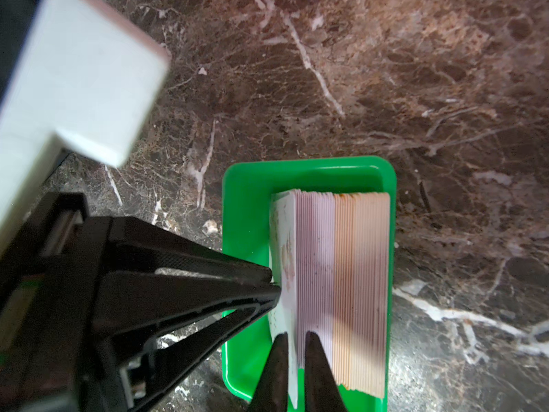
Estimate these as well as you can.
Question: How far ahead, along the approach direction, is the green tray at 245,214 from the gripper fingers (cm)?
Answer: Something like 7.2 cm.

Question: Left or right of the claw is the green tray at 245,214?
Answer: Left, as far as I can tell.

Question: teleop check: sideways distance from claw to the credit cards at 341,285 (cm)?
Answer: 2.3 cm right.

Question: The credit cards at 341,285 — how far ahead of the fingertips along the approach axis (cm)?
Answer: 2.0 cm more.

Question: Using the camera on my hand, how far up or down is the credit cards at 341,285 from where I point (cm)?
Answer: Looks like 1.2 cm up.

